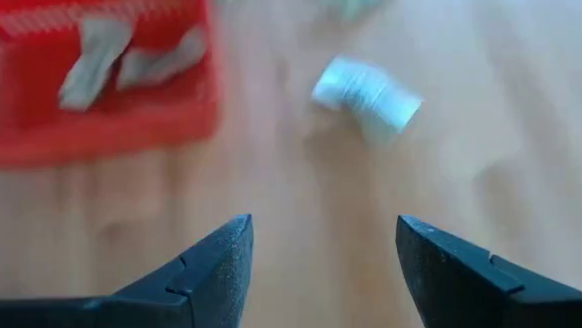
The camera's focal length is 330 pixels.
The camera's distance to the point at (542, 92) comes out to 21 cm.
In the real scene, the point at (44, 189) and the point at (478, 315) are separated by 22 cm, point to point.
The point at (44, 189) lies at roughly 19 cm from the camera.
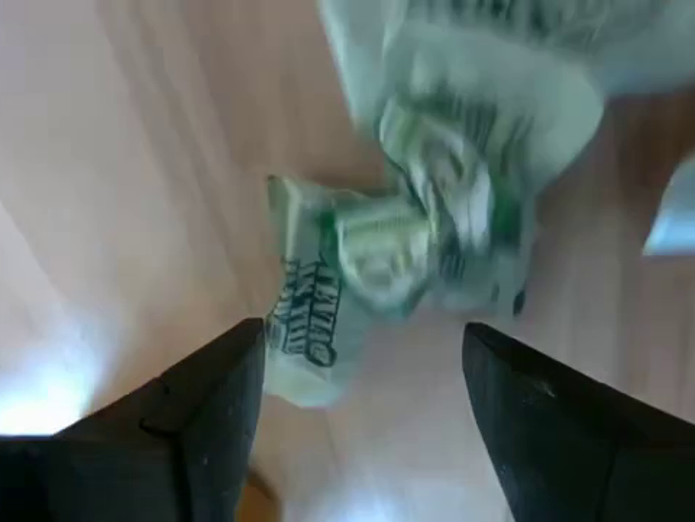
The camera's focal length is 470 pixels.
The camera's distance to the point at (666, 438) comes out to 6 cm.
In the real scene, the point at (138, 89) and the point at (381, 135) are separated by 5 cm, point to point.
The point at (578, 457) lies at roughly 7 cm from the camera.
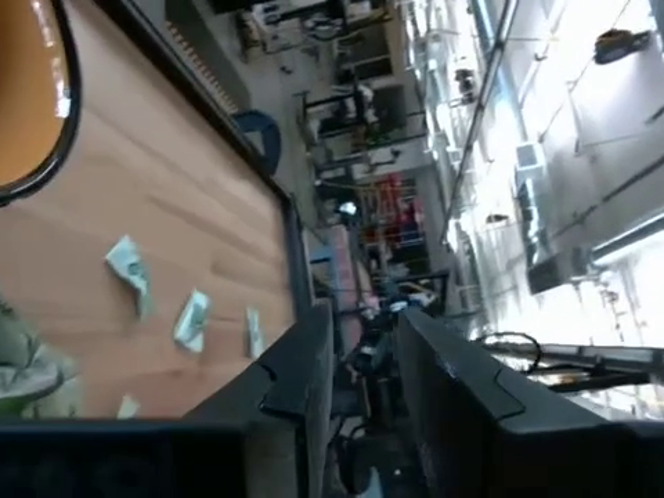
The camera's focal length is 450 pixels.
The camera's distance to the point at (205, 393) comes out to 40 cm.
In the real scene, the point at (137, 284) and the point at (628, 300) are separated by 358 cm, point to point.
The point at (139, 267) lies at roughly 32 cm from the camera.
